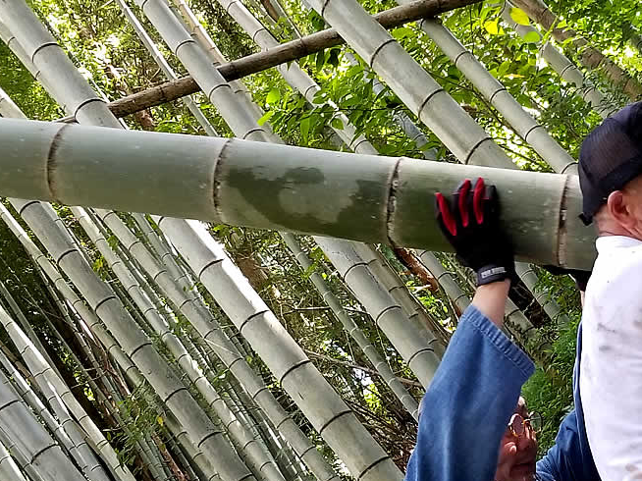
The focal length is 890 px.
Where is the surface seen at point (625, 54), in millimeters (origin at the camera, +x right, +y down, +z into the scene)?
(2782, -1693, 8178)

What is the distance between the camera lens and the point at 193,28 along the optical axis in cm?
604

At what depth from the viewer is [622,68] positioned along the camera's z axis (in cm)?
646

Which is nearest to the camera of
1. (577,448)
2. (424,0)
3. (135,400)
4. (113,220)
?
(577,448)

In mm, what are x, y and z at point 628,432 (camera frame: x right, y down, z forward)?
(402, 250, 1141)

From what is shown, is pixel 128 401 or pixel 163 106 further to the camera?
pixel 163 106

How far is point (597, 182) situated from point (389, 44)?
140 centimetres

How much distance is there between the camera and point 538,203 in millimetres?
1216

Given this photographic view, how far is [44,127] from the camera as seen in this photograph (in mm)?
1285

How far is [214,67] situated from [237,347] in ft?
8.47

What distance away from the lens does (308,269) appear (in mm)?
5147

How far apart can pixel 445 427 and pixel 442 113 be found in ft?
4.47

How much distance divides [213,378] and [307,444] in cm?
183

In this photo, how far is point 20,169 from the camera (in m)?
1.27

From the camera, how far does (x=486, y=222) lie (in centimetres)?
118

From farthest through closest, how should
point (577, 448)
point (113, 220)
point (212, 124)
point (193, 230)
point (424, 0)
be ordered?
point (212, 124) → point (113, 220) → point (424, 0) → point (193, 230) → point (577, 448)

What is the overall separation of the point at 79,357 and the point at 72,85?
21.6 feet

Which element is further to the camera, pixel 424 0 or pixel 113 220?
pixel 113 220

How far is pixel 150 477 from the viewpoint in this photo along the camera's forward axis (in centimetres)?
791

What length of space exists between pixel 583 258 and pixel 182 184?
57 cm

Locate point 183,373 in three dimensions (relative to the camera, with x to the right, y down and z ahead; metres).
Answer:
(-0.90, 0.87, 5.78)

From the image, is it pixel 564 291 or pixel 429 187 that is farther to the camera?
pixel 564 291

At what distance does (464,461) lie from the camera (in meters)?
1.21
